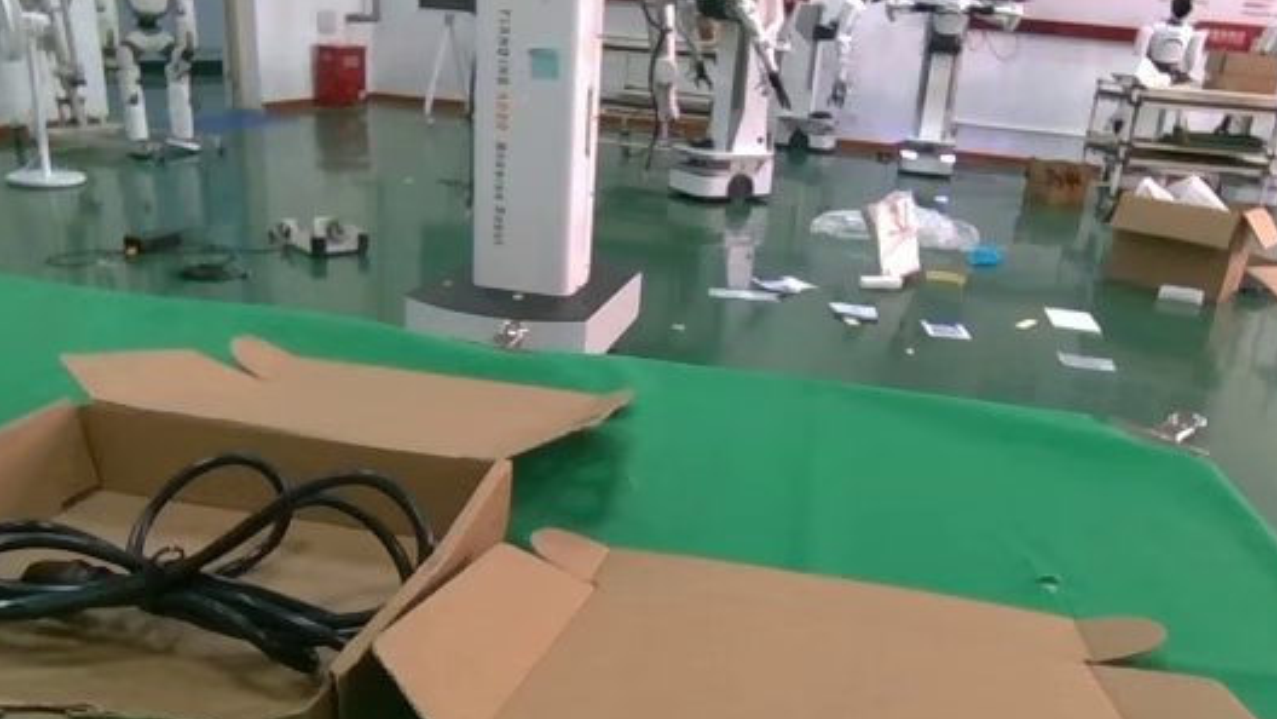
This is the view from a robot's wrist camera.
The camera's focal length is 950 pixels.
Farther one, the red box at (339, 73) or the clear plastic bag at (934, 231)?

My answer is the red box.

